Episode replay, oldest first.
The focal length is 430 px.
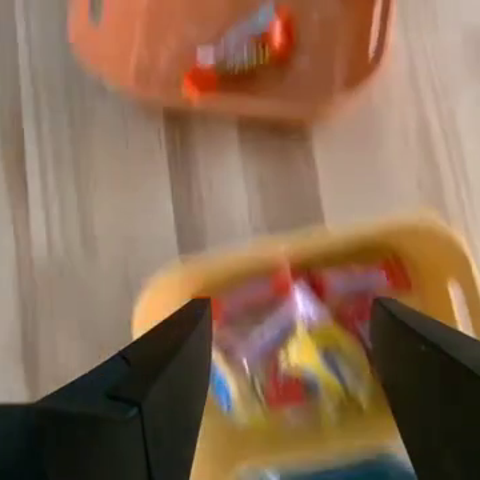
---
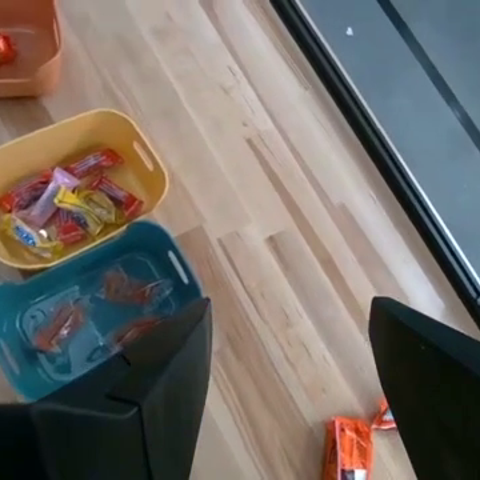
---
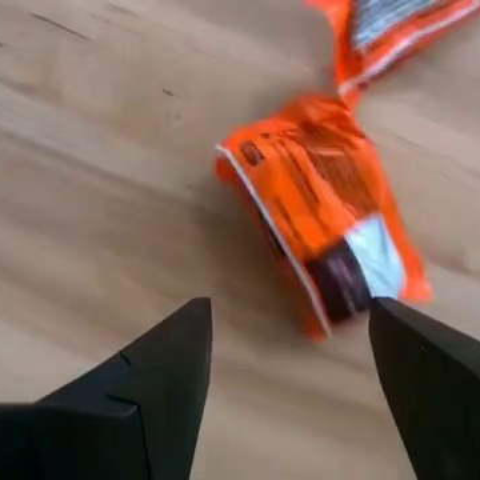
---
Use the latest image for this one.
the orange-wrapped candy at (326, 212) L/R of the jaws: Right
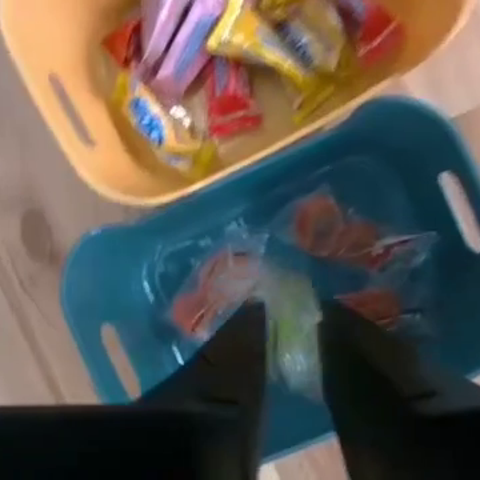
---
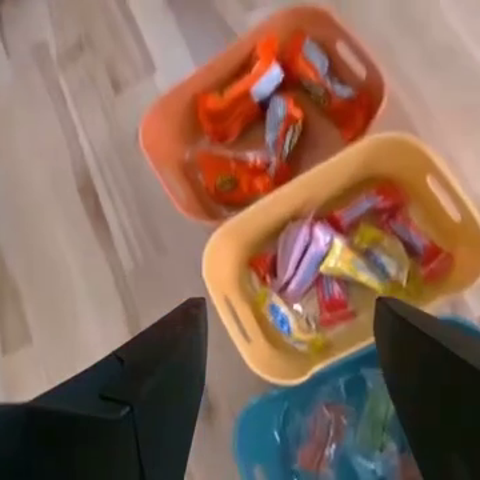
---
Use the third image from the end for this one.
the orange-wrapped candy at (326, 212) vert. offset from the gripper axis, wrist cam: Up by 0.016 metres
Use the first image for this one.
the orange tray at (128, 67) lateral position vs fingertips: Left by 0.089 metres
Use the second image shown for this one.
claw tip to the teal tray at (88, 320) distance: 0.326 metres
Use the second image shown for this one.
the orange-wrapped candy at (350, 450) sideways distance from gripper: Right by 0.079 metres
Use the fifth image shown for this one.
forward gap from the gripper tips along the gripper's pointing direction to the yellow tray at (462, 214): 0.147 metres
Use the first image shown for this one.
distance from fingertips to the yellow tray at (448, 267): 0.127 metres
